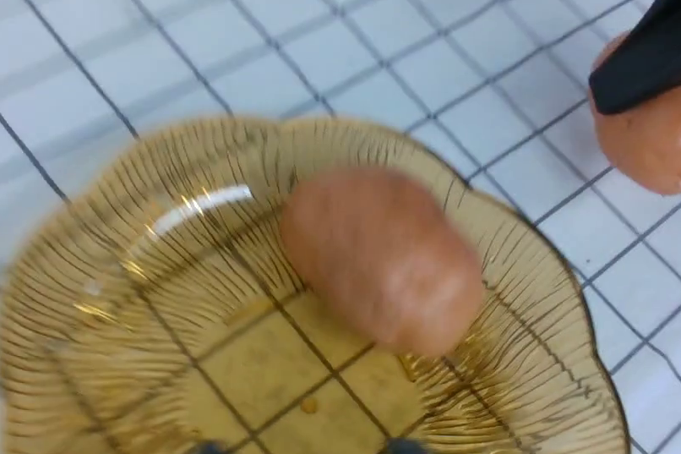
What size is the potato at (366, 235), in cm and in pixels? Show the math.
Real size ≈ 9.3 cm
Endpoints: (313, 176), (460, 339)
Size in pixels = √((460 − 313)² + (339 − 176)²) = 219 px
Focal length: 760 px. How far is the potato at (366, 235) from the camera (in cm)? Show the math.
Depth = focal length × real size ÷ size in pixels = 760 × 9.3 ÷ 219 = 32.3 cm
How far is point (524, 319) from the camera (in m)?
0.35
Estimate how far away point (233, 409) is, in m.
0.32
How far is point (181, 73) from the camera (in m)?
0.39
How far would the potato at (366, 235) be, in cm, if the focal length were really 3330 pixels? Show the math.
Depth = focal length × real size ÷ size in pixels = 3330 × 9.3 ÷ 219 = 141.4 cm
